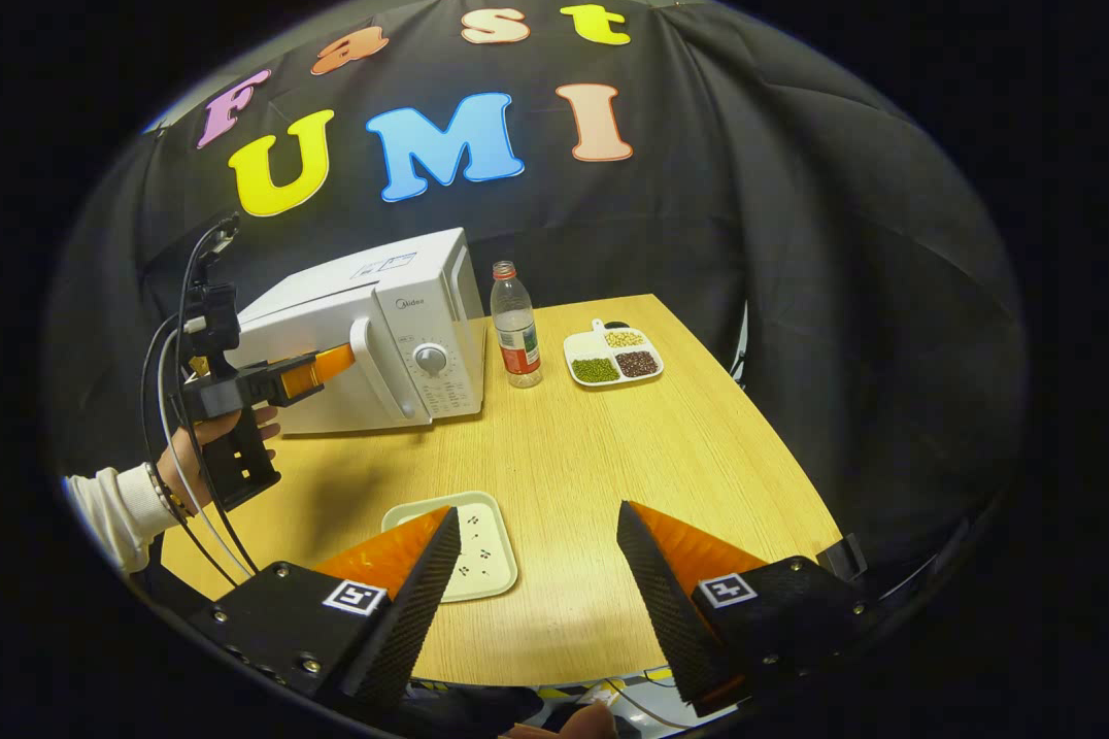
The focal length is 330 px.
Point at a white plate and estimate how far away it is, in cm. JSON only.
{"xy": [583, 345], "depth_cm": 59.3}
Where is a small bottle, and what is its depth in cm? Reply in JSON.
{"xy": [510, 299], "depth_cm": 45.5}
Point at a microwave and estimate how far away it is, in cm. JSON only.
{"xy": [387, 299], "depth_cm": 35.6}
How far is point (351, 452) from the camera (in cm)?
46.2
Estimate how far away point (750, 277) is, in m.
0.593
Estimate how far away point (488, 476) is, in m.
0.412
